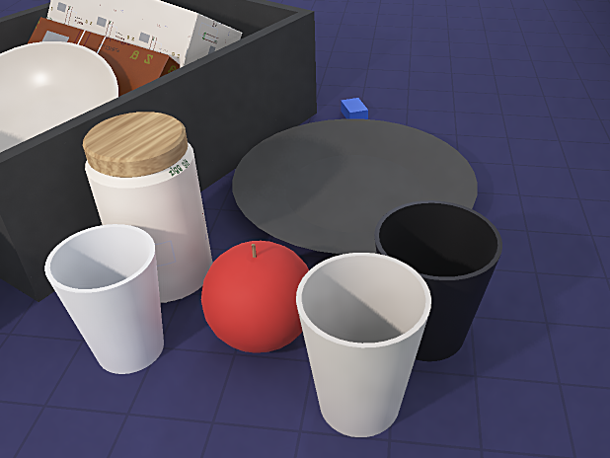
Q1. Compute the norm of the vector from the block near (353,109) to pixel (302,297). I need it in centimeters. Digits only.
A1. 40.2

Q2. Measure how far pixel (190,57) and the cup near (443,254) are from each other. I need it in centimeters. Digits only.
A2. 30.6

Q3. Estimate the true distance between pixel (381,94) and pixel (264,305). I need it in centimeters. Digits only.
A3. 44.7

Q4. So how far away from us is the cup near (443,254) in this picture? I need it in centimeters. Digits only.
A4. 43.3

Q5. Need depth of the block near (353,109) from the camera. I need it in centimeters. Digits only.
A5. 69.5

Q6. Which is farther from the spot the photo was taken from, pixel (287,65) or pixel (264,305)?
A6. pixel (287,65)

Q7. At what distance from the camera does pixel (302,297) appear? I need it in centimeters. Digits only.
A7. 33.9

